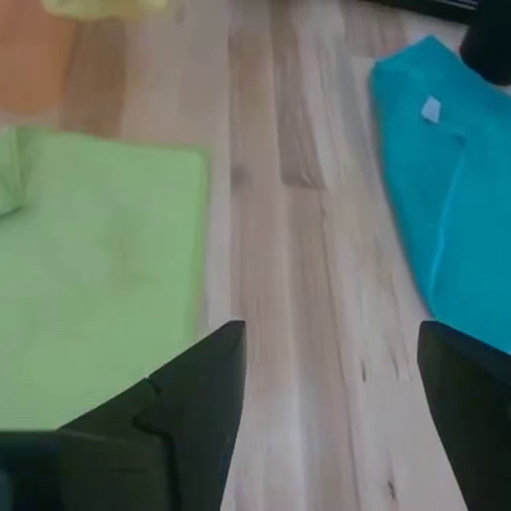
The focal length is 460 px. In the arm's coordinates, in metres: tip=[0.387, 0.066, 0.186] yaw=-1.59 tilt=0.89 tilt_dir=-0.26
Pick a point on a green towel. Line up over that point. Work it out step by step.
Green towel: pixel (6, 321)
Going straight down, the gripper lands at: (216, 441)
Gap right in the picture ≈ -0.132 m
Gap up in the picture ≈ 0.063 m
Picture right, in the arm's axes = (cos(yaw), sin(yaw)) = (cos(-1.59), sin(-1.59)) = (-0.019, -1.000)
Picture up, in the arm's axes = (-sin(yaw), cos(yaw)) = (1.000, -0.019)
Move = gap right × picture right + gap up × picture up = -0.132 × (-0.019, -1.000) + 0.063 × (1.000, -0.019) = (0.066, 0.131) m
New position = tip + move = (0.387, 0.066) + (0.066, 0.131) = (0.453, 0.197) m
Distance to move = √(0.066² + 0.131²) = 0.147 m
Lined up before moving (within 0.02 m)? 0.147 ≥ 0.02, so no
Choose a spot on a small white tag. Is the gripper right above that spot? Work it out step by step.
Small white tag: pixel (432, 107)
Going straight down, the gripper lands at: (216, 441)
Gap right in the picture ≈ 0.184 m
Gap up in the picture ≈ 0.312 m
Picture right, in the arm's axes = (cos(yaw), sin(yaw)) = (cos(-1.59), sin(-1.59)) = (-0.019, -1.000)
Picture up, in the arm's axes = (-sin(yaw), cos(yaw)) = (1.000, -0.019)
Move = gap right × picture right + gap up × picture up = 0.184 × (-0.019, -1.000) + 0.312 × (1.000, -0.019) = (0.309, -0.190) m
New position = tip + move = (0.387, 0.066) + (0.309, -0.190) = (0.696, -0.124) m
Distance to move = √(0.309² + (-0.190)²) = 0.363 m
Lined up (within 0.02 m)? 0.363 ≥ 0.02, so no
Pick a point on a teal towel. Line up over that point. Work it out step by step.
Teal towel: pixel (456, 158)
Going straight down, the gripper lands at: (216, 441)
Gap right in the picture ≈ 0.213 m
Gap up in the picture ≈ 0.267 m
Picture right, in the arm's axes = (cos(yaw), sin(yaw)) = (cos(-1.59), sin(-1.59)) = (-0.019, -1.000)
Picture up, in the arm's axes = (-sin(yaw), cos(yaw)) = (1.000, -0.019)
Move = gap right × picture right + gap up × picture up = 0.213 × (-0.019, -1.000) + 0.267 × (1.000, -0.019) = (0.263, -0.218) m
New position = tip + move = (0.387, 0.066) + (0.263, -0.218) = (0.650, -0.152) m
Distance to move = √(0.263² + (-0.218)²) = 0.342 m
Lined up before moving (within 0.02 m)? 0.342 ≥ 0.02, so no
